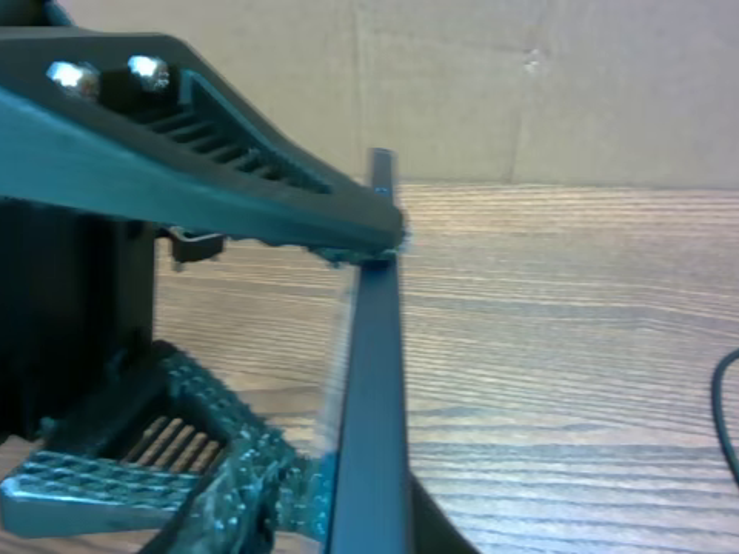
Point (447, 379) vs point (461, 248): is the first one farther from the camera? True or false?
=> false
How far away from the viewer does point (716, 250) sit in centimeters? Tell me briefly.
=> Close to 42.0 centimetres.
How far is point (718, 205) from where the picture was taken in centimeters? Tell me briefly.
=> 45.8 centimetres, roughly.
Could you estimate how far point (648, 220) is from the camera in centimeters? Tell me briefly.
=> That's 45.0 centimetres.
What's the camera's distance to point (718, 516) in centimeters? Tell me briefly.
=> 27.9 centimetres.
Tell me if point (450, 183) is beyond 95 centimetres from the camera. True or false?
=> false
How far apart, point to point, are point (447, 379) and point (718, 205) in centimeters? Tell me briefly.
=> ~30.1 centimetres
